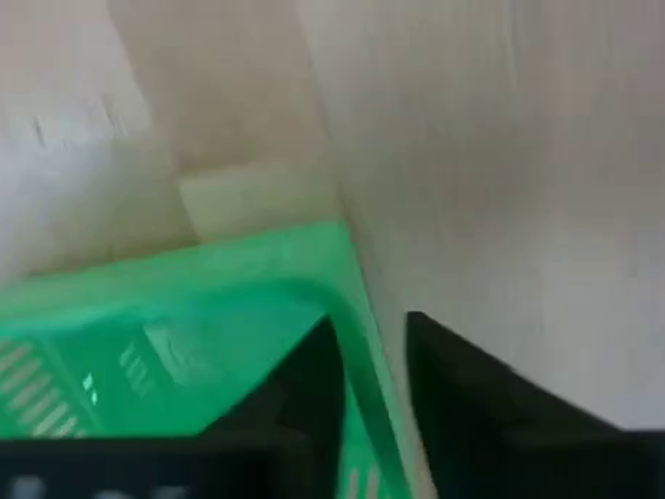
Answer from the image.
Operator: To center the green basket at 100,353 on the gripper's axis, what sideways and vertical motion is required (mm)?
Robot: left 95 mm, down 34 mm
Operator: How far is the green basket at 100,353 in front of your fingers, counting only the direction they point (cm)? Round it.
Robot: 5 cm
